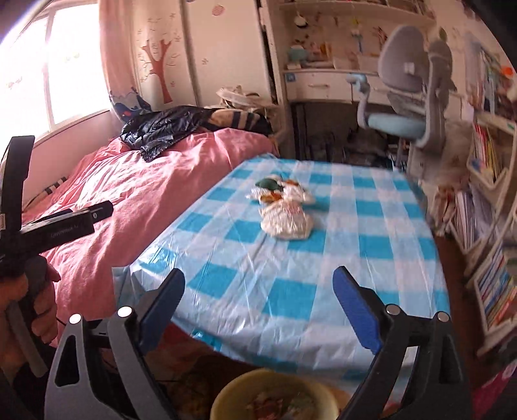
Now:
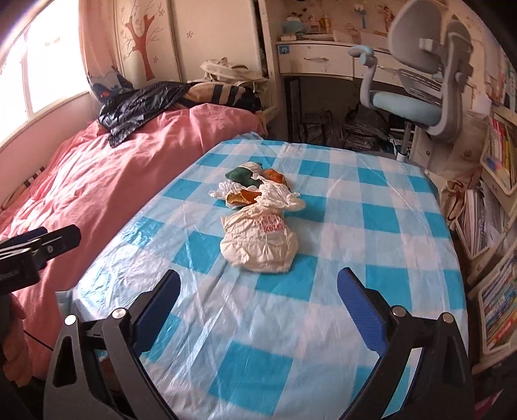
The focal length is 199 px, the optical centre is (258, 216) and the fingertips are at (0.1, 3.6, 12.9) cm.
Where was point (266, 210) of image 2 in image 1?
[290, 202]
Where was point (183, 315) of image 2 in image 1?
[238, 267]
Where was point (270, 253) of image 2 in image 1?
[295, 227]
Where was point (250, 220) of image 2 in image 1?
[281, 208]
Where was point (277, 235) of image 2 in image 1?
[299, 216]
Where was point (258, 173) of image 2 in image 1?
[280, 181]
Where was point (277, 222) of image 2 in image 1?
[298, 209]
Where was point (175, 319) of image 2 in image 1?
[232, 271]
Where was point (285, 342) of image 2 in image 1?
[310, 276]
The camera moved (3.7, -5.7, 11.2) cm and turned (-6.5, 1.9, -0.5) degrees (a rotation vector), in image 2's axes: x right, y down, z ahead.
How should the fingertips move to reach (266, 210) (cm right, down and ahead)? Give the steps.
Same point in image 1: (290, 202)
Lens distortion: small
Without the rotation = (290, 202) rotated by (6.5, -1.9, 0.5) degrees = (284, 179)
Shift in y = 179 − 210 = -31 px
Pixels from centre = 179 − 216 = -37 px
Depth = (focal length × move down − pixels from centre × move ahead) ÷ shift = (199 × (-5.7) − (-37) × 11.2) ÷ (-31) = (-1134.3 − (-414.4)) ÷ (-31) = -719.9 ÷ (-31) = 23.2 cm
Right of the camera = (x − centre x) × depth ÷ focal length = (266 − 258) × 23.2 ÷ 199 = 0.9 cm
Down from the camera = (y − centre y) × depth ÷ focal length = (210 − 216) × 23.2 ÷ 199 = -0.7 cm
Offset = (right, down, depth) − fingertips = (0.9, -0.7, 23.2) − (0.1, 3.6, 12.9) = (0.8, -4.3, 10.3) cm
Between the fingers? no
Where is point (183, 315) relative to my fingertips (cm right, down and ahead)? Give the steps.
Same point in image 1: (238, 267)
Lens distortion: too large to triangulate
Depth by eye ≈ 16.9 cm
Right of the camera ≈ -7.4 cm
Down from the camera ≈ 9.7 cm
Offset = (right, down, depth) − fingertips = (-7.4, 9.7, 16.9) − (0.1, 3.6, 12.9) = (-7.5, 6.1, 4.0) cm
Between the fingers? no
